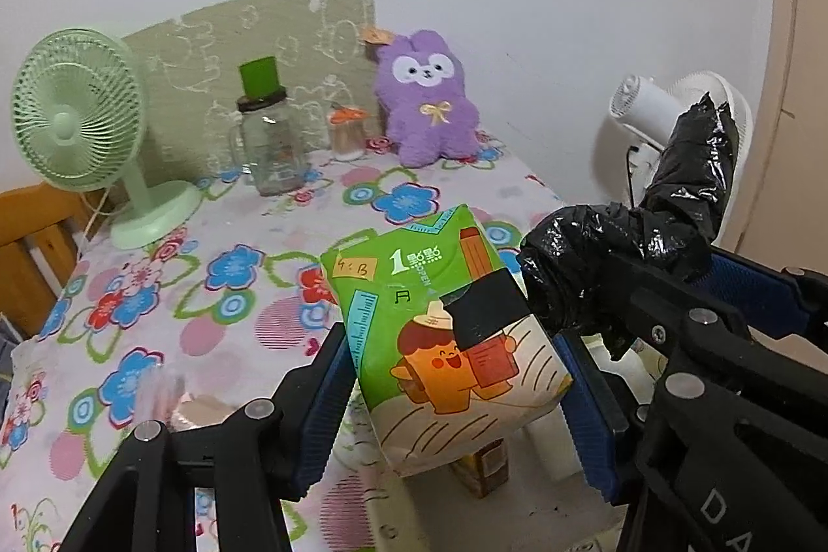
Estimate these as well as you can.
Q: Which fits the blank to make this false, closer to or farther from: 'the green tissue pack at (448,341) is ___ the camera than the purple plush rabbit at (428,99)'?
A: farther from
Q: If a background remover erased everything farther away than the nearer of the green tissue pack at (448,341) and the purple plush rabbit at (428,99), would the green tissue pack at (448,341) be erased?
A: no
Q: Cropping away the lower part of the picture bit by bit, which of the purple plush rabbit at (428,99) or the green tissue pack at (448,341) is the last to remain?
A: the purple plush rabbit
